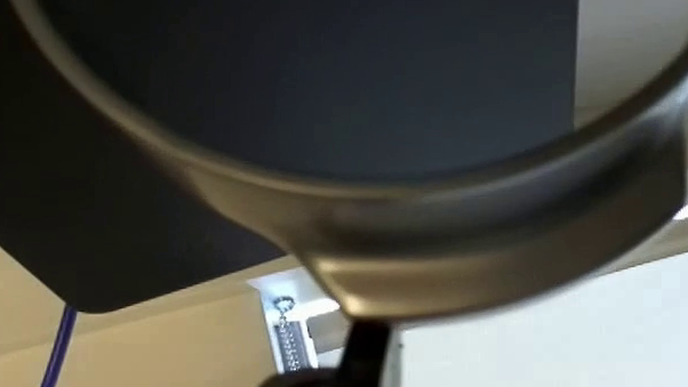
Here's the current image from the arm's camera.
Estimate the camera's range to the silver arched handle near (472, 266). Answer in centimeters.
~14.5 cm

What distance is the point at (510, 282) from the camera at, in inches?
~5.6 in

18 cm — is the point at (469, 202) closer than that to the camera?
yep

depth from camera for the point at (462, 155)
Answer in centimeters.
~30.7 cm

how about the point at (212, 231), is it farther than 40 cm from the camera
nope

